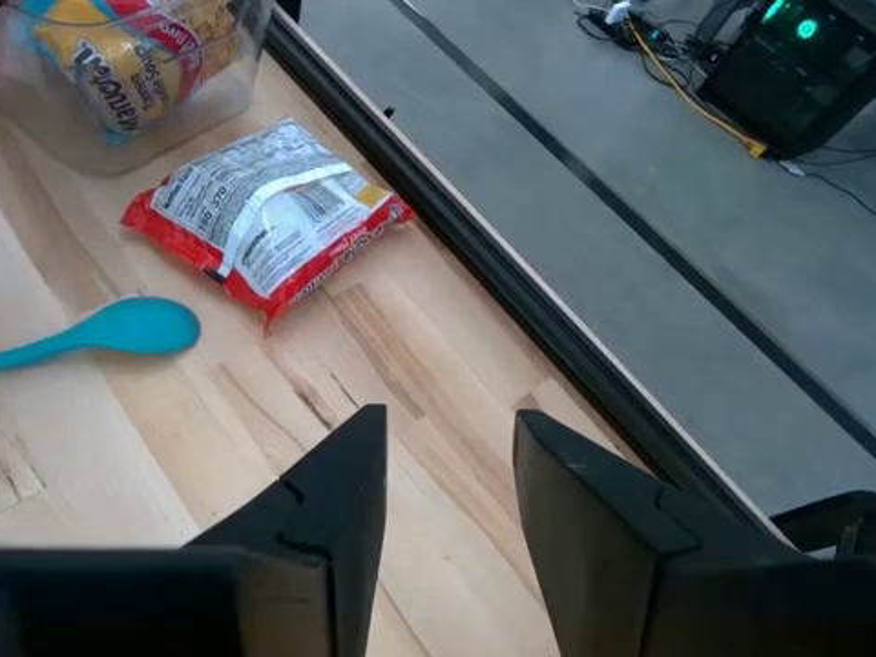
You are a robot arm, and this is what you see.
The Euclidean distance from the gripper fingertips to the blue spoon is 9.8 in.
